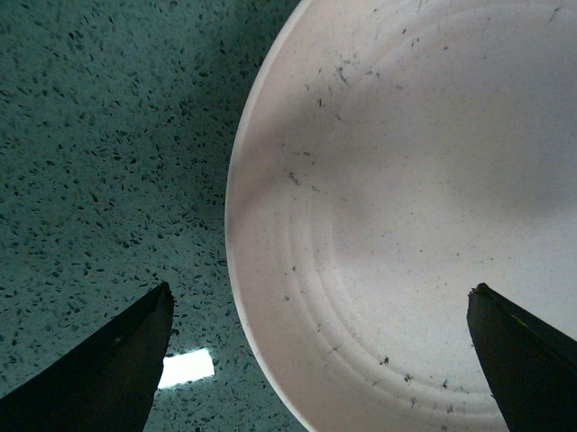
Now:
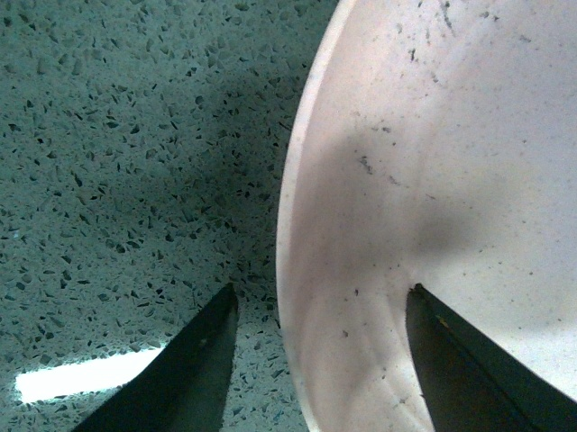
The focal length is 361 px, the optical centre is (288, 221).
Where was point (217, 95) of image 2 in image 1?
[189, 135]
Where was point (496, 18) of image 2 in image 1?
[377, 74]
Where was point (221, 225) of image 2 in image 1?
[196, 225]
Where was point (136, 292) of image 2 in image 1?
[138, 275]
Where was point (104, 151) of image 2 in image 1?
[112, 177]
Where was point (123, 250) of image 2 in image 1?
[128, 246]
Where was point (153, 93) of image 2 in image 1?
[145, 135]
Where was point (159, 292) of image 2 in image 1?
[154, 274]
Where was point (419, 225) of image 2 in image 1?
[336, 219]
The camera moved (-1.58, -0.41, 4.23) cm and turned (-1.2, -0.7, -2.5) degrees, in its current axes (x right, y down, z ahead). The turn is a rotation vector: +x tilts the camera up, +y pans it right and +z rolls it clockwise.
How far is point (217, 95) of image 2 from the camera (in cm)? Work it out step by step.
Same point in image 1: (189, 135)
Lens distortion: small
With the camera's turn undone = (189, 135) rotated by (1.2, 0.7, 2.5) degrees = (197, 123)
Disparity in y = 123 - 95 = 28 px
Pixels from centre = 123 - 221 = -98 px
Depth = (focal length × move down - pixels from centre × move ahead) / disparity = (361 × (-0.41) - (-98) × 4.23) / 28 = (-148.01 - (-414.54)) / 28 = 266.53 / 28 = 9.5 cm
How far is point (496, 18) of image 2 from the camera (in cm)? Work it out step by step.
Same point in image 1: (377, 74)
Lens distortion: small
With the camera's turn undone = (377, 74) rotated by (1.2, 0.7, 2.5) degrees = (389, 69)
Disparity in x = 389 - 496 = -107 px
Pixels from centre = 389 - 288 = 101 px
Depth = (focal length × move right - pixels from centre × move ahead) / disparity = (361 × (-1.58) - 101 × 4.23) / (-107) = (-570.38 - 427.23) / (-107) = -997.61 / (-107) = 9.3 cm
